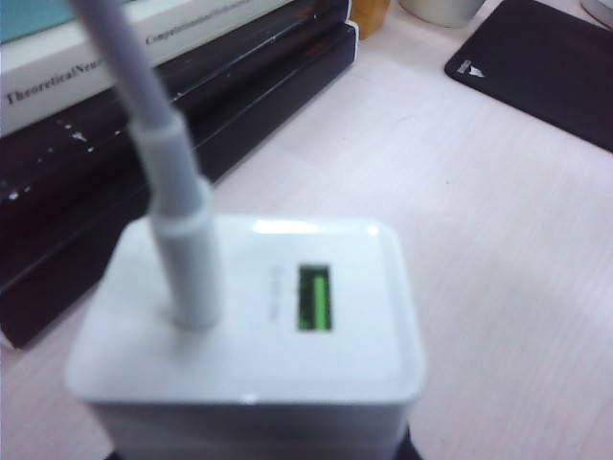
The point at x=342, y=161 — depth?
Looks like 0.245 m.
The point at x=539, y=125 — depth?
Looks like 0.316 m.
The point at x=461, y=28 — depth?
Looks like 0.411 m.
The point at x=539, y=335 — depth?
Looks like 0.194 m.
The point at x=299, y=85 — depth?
Looks like 0.257 m.
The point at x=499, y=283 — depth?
Looks like 0.210 m.
